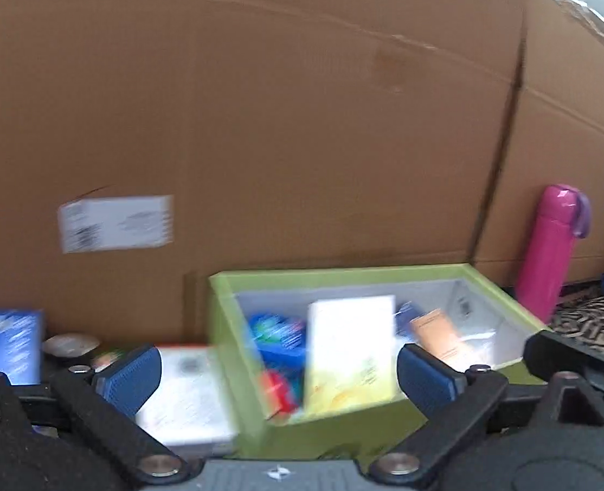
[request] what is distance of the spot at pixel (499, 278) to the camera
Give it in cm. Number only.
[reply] 50.4
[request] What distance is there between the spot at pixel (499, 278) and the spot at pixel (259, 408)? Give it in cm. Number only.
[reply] 41.6
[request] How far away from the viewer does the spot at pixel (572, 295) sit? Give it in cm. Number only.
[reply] 62.0
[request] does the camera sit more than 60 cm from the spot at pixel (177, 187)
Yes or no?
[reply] No.
